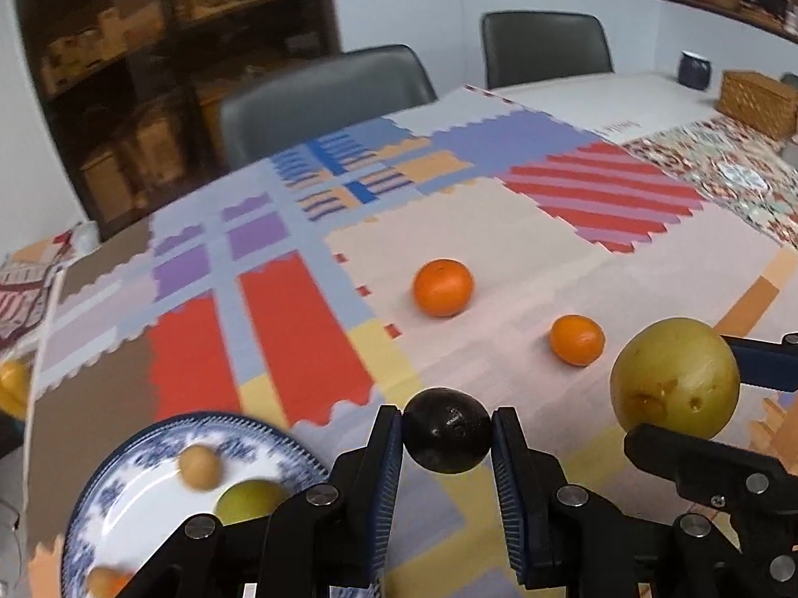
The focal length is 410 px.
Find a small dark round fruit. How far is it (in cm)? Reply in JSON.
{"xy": [448, 437], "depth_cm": 10.9}
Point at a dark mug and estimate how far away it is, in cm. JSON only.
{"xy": [696, 69], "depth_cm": 71.4}
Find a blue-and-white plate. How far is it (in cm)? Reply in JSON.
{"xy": [116, 461], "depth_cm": 19.3}
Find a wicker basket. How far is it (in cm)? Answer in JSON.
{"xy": [760, 102], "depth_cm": 54.3}
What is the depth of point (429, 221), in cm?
36.7
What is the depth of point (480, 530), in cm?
18.4
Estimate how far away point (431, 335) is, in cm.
27.4
